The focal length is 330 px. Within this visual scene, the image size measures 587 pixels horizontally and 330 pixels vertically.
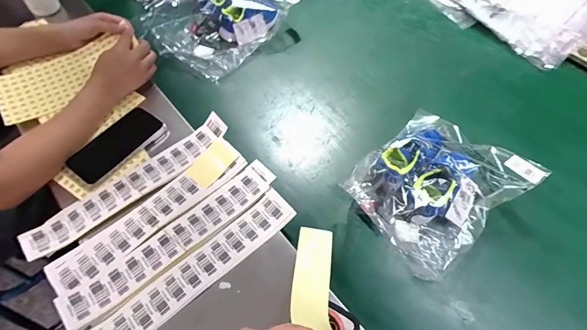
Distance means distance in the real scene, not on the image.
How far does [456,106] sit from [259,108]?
42.3cm

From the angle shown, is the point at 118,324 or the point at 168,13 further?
the point at 168,13

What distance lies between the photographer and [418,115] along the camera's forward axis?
2.150 ft

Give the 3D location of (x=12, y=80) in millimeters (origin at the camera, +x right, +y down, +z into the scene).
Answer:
(-531, -160, 625)

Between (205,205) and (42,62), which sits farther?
(42,62)

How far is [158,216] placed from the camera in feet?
1.667

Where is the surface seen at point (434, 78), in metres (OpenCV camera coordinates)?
(0.320, -0.196, 0.747)

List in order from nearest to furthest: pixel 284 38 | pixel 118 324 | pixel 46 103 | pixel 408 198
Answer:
pixel 118 324 → pixel 408 198 → pixel 46 103 → pixel 284 38

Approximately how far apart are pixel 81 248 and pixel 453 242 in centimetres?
56.4

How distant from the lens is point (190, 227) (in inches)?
19.56

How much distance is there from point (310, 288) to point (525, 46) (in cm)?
74.4

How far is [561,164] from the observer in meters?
0.642

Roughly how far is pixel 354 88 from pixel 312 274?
1.394 feet

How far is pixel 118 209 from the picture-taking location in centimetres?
51.0

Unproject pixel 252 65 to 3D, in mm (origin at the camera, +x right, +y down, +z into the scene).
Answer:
(-91, -219, 729)

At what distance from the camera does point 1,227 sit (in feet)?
1.969

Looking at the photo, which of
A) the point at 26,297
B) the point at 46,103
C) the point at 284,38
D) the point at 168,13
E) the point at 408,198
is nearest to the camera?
the point at 408,198

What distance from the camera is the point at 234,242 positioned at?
1.622 feet

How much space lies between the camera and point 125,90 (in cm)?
61.3

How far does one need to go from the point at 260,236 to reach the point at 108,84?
38.5cm

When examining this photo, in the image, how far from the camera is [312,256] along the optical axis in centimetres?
47.9

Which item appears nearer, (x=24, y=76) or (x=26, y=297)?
(x=24, y=76)

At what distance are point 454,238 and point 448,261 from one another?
0.137 ft
